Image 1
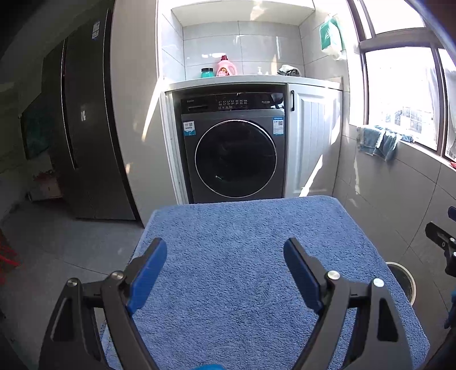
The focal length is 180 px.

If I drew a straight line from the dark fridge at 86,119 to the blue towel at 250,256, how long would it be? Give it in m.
1.33
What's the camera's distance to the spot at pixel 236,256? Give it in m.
0.36
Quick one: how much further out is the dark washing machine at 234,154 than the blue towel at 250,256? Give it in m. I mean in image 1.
0.65
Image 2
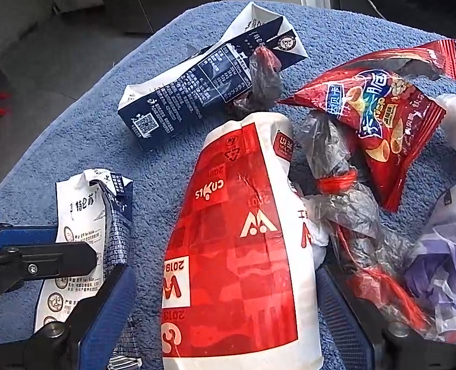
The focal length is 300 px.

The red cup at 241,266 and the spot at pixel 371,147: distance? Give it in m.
0.08
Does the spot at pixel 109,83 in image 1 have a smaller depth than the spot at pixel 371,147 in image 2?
nope
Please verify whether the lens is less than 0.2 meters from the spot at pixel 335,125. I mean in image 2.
yep
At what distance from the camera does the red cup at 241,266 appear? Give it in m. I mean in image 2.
0.11
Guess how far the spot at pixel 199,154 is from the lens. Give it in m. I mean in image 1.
1.01
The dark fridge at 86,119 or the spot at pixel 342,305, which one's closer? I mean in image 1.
spot at pixel 342,305
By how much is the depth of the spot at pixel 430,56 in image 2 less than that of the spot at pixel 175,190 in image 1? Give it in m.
0.96
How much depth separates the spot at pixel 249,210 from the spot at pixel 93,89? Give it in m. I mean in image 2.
0.19
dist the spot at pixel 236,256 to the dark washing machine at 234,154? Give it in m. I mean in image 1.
0.73
